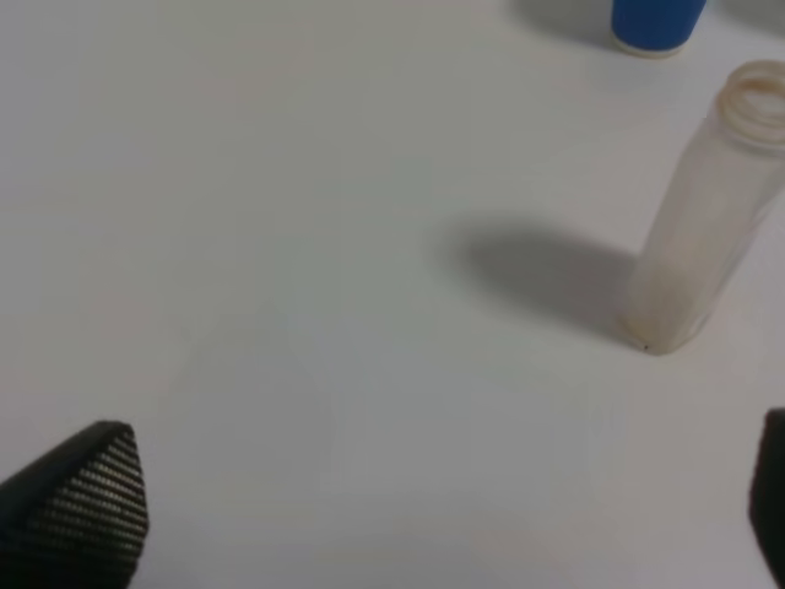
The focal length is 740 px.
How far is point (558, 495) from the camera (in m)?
0.333
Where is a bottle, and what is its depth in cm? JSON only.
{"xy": [705, 234], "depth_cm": 31.6}
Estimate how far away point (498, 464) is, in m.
0.343
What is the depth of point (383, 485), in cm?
33.7
